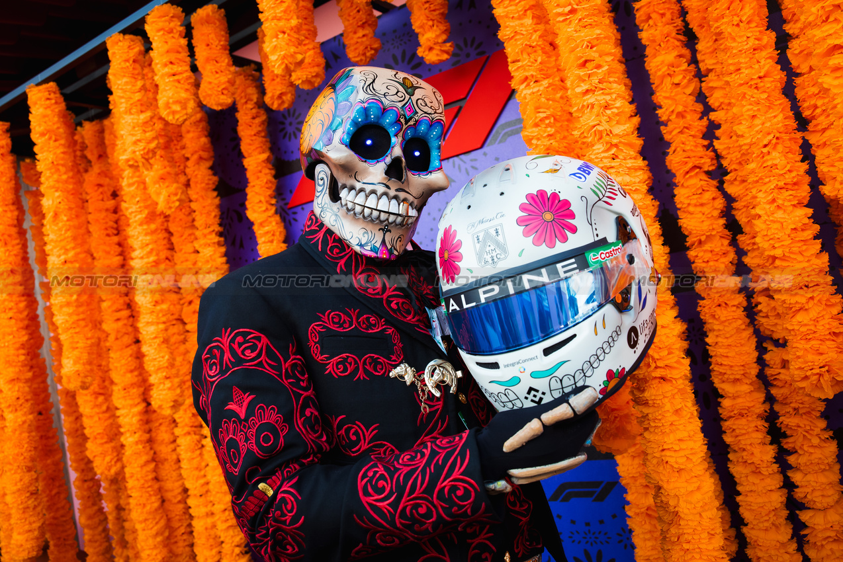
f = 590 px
how far away is the white racing helmet @ <547, 280> from the camera in this shot
A rough figure will do.
25 inches.
dist the helmet visor @ <540, 298> to the point at <789, 280>? A rough figure will do.
17 inches.
What distance separates the helmet visor @ <540, 298> from the camera? A rough figure will do.
25 inches.
What is the distance between the camera and the point at <724, 9>? A rough figure will do.
34 inches.
If you stretched a string from the white racing helmet @ <547, 280> straight to the point at <506, 456>, how long would it be? A rough figure will do.
8 inches.
Depth to the point at <506, 456>, please. A rough figure will do.
24 inches.
